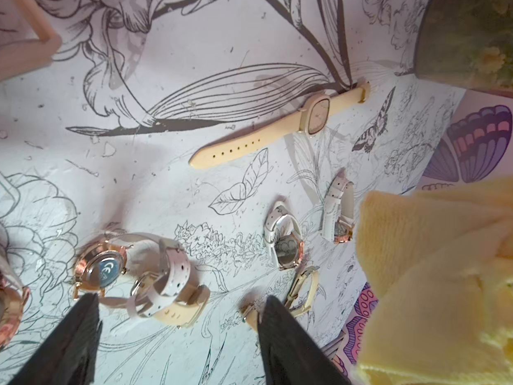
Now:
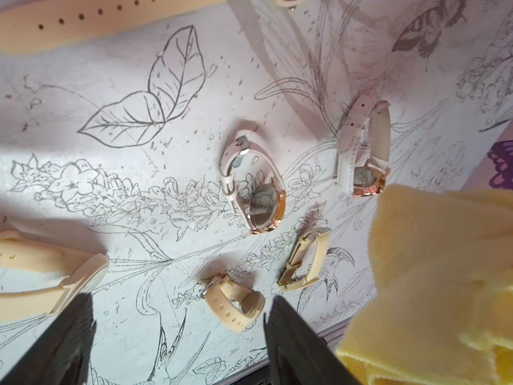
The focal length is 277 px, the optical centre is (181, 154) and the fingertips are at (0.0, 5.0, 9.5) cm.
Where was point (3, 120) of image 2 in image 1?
[181, 202]
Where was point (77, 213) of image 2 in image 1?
[193, 257]
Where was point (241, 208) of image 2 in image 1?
[275, 252]
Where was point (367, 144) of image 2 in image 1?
[340, 208]
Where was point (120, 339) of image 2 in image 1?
[186, 358]
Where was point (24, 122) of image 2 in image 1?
[189, 202]
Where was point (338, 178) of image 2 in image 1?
[323, 230]
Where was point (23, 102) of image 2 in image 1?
[192, 192]
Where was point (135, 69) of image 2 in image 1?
[239, 171]
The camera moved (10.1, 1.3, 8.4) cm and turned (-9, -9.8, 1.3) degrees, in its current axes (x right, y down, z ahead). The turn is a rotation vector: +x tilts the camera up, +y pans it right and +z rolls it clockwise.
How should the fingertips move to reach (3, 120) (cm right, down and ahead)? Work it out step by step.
Same point in image 1: (181, 202)
Lens distortion: small
Without the rotation = (181, 202) rotated by (9, 9.8, -1.3) degrees = (229, 158)
Shift in x = 229 - 3 = 226 px
Pixels from centre = 229 - 181 = 48 px
Depth = (focal length * move right - pixels from centre * move ahead) / shift = (277 * 10.1 - 48 * 8.4) / 226 = (2797.7 - 403.2) / 226 = 2394.5 / 226 = 10.6 cm
Right of the camera = (x - centre x) * depth / focal length = (3 - 181) * 10.6 / 277 = -6.8 cm
Down from the camera = (y - centre y) * depth / focal length = (120 - 154) * 10.6 / 277 = -1.3 cm
From the fingertips = (right, down, depth) - fingertips = (-6.8, -1.3, 10.6) - (0.0, 5.0, 9.5) = (-6.8, -6.3, 1.1) cm
Between the fingers? no
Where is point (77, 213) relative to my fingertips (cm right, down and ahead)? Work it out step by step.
Same point in image 1: (193, 257)
Lens distortion: small
Without the rotation = (193, 257) rotated by (9, 9.8, -1.3) degrees = (242, 211)
Shift in x = 242 - 77 = 165 px
Pixels from centre = 242 - 181 = 61 px
Depth = (focal length * move right - pixels from centre * move ahead) / shift = (277 * 10.1 - 61 * 8.4) / 165 = (2797.7 - 512.4) / 165 = 2285.3 / 165 = 13.9 cm
Right of the camera ≈ -5.2 cm
Down from the camera ≈ 2.8 cm
From the fingertips = (right, down, depth) - fingertips = (-5.2, 2.8, 13.9) - (0.0, 5.0, 9.5) = (-5.2, -2.2, 4.4) cm
Between the fingers? no
